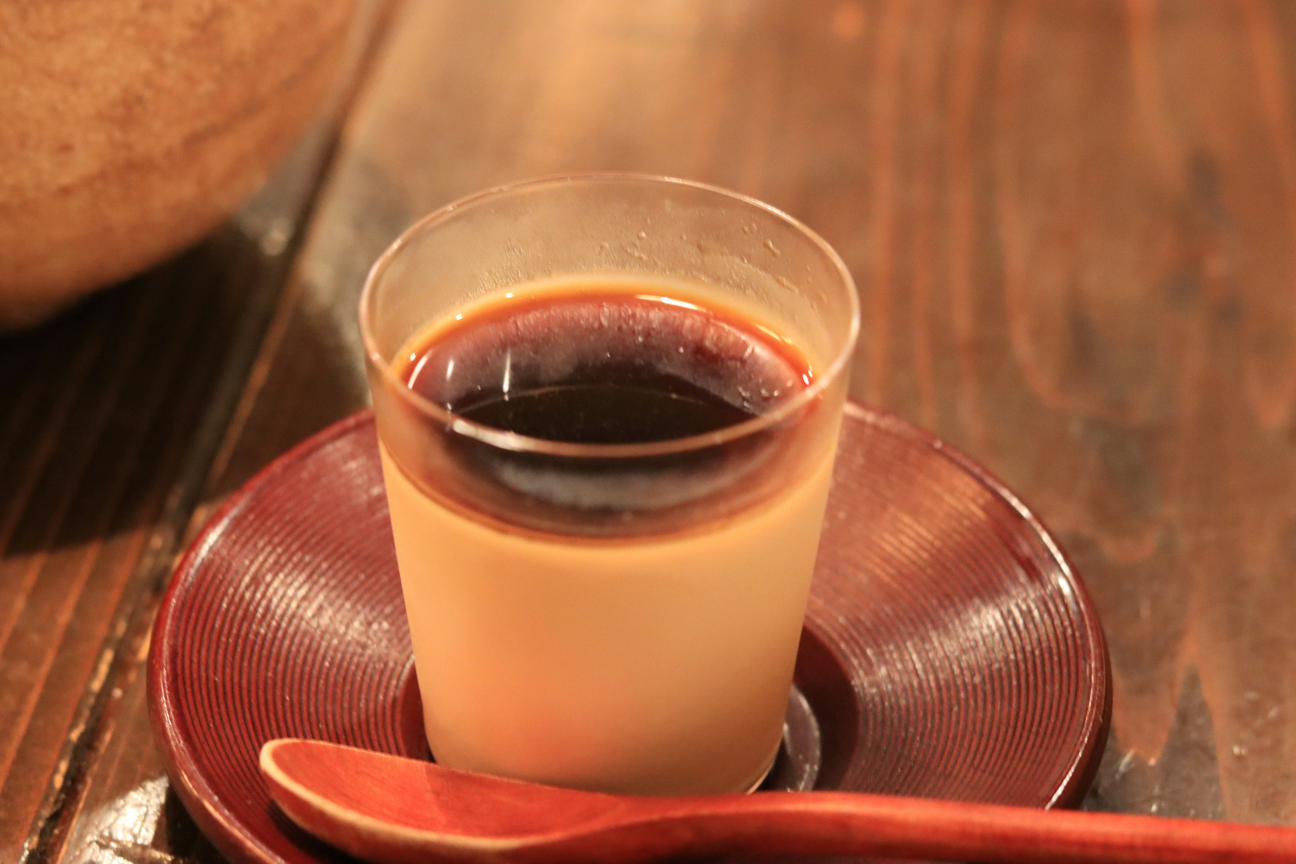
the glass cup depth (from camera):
24.6 cm
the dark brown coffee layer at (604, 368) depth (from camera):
28.1 cm
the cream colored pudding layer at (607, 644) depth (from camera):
25.6 cm
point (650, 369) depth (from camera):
28.1 cm
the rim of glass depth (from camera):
23.8 cm
